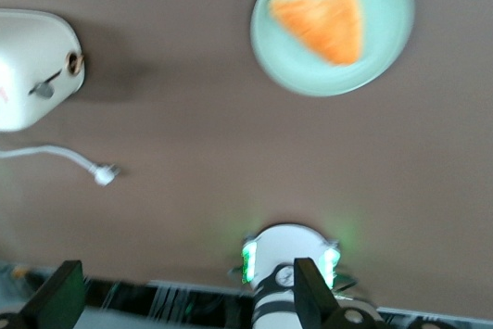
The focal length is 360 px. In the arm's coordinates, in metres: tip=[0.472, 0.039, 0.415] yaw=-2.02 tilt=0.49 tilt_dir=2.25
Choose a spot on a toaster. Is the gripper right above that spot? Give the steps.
Toaster: at (10, 62)
Going straight down, the gripper lands at: (272, 16)
Offset right in the picture: about -0.315 m
Offset up in the picture: about -0.034 m
Picture right, in the arm's axes = (cos(yaw), sin(yaw)) = (cos(-2.02), sin(-2.02)) = (-0.434, -0.901)
Picture up, in the arm's axes = (-sin(yaw), cos(yaw)) = (0.901, -0.434)
Move = offset right * picture right + offset up * picture up = -0.315 * (-0.434, -0.901) + (-0.034) * (0.901, -0.434) = (0.106, 0.299) m
Target = tip + move = (0.472, 0.039) + (0.106, 0.299) = (0.578, 0.338) m
Length of the move = sqrt(0.106^2 + 0.299^2) = 0.317 m
Lined up (within 0.02 m)? 0.317 >= 0.02, so no
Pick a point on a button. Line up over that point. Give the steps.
Button: at (44, 91)
Going straight down, the gripper lands at: (272, 16)
Offset right in the picture: about -0.284 m
Offset up in the picture: about -0.076 m
Picture right, in the arm's axes = (cos(yaw), sin(yaw)) = (cos(-2.02), sin(-2.02)) = (-0.434, -0.901)
Picture up, in the arm's axes = (-sin(yaw), cos(yaw)) = (0.901, -0.434)
Move = offset right * picture right + offset up * picture up = -0.284 * (-0.434, -0.901) + (-0.076) * (0.901, -0.434) = (0.055, 0.289) m
Target = tip + move = (0.472, 0.039) + (0.055, 0.289) = (0.527, 0.328) m
Length of the move = sqrt(0.055^2 + 0.289^2) = 0.294 m
Already lined up (within 0.02 m)? 0.294 >= 0.02, so no
